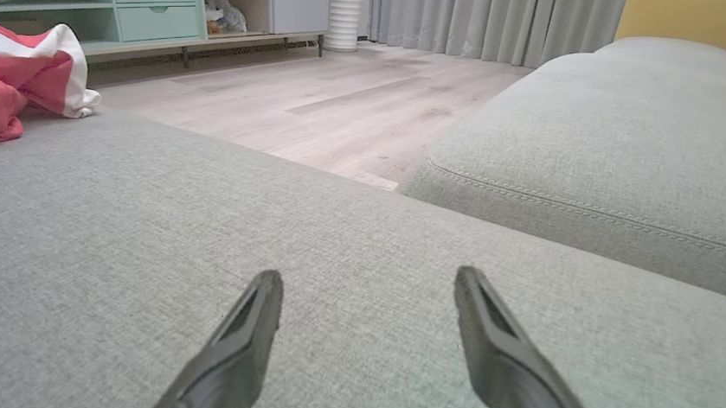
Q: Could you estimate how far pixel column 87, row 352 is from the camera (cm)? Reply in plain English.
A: From the viewpoint of this photo, pixel column 87, row 352 is 11.9 cm away.
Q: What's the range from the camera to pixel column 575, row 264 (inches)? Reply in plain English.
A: In camera coordinates, pixel column 575, row 264 has a depth of 7.6 in.
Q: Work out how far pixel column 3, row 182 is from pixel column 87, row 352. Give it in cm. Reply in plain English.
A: The vector from pixel column 3, row 182 to pixel column 87, row 352 has a length of 15.6 cm.
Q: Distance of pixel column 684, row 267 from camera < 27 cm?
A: no
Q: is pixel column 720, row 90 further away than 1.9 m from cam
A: no
